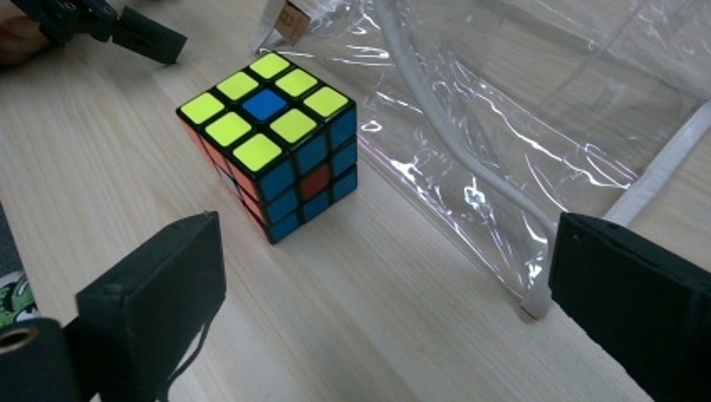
**Tell me how far into the scene the surface at (436, 74) sits, measured from the camera.
[1] 516 mm
[2] 249 mm
[3] 120 mm
[4] 1070 mm**
2

**Figure out whether the surface at (252, 382) or the surface at (691, 223) is nearer the camera.
[1] the surface at (252, 382)
[2] the surface at (691, 223)**
1

**Taking depth into account, what's the distance between the surface at (690, 89) and the surface at (582, 386)?
[1] 410 mm
[2] 214 mm**
2

**For this image, is the surface at (690, 89) less than 100 mm away from the camera?
[1] Yes
[2] No**
2

**Is the surface at (582, 386) in front of the surface at (49, 41), as seen from the camera?
[1] No
[2] Yes**
2

**Depth to the surface at (175, 22), please.
[1] 153 mm
[2] 294 mm**
2

**What's the as-the-crow-flies distance from the surface at (175, 22) to the surface at (691, 223)?
[1] 1344 mm
[2] 2563 mm
[3] 705 mm
[4] 369 mm**
4

